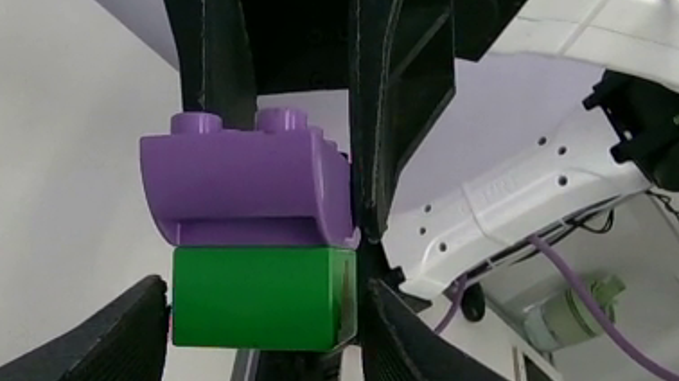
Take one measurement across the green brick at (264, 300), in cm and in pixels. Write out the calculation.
Real size ~ 1.9 cm
Edges: (264, 248), (264, 349)
Size in pixels = 349 - 248 = 101 px
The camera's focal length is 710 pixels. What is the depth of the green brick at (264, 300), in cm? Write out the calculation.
Distance from the camera = focal length * real size / size in pixels = 710 * 1.9 / 101 = 13.4 cm
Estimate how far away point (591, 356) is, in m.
1.11
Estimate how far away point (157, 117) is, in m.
0.70
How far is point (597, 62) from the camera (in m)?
0.37
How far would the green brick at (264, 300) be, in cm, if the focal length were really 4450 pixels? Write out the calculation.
Distance from the camera = focal length * real size / size in pixels = 4450 * 1.9 / 101 = 83.7 cm
